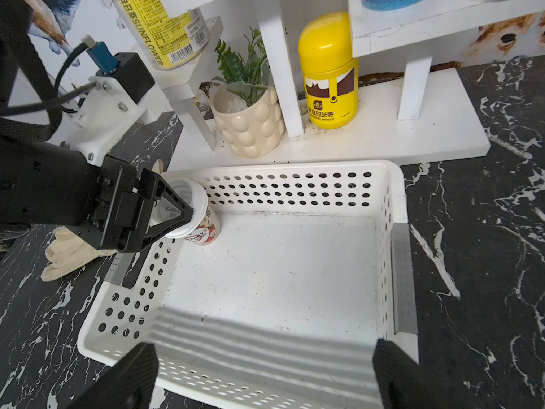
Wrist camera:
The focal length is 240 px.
(1) Before grasping the cream plant pot seen at <248, 126>, what lateral and vertical alignment move is needed? Measure in cm.
Solution: left 2.8; up 4.0
(2) fingertips—the white perforated basket seen at <296, 184> distance? Measure in cm.
Solution: 21.7
(3) How much reach is still needed along the approach axis to get level with the cream plant pot seen at <248, 126>? Measure in cm.
Solution: 29.0
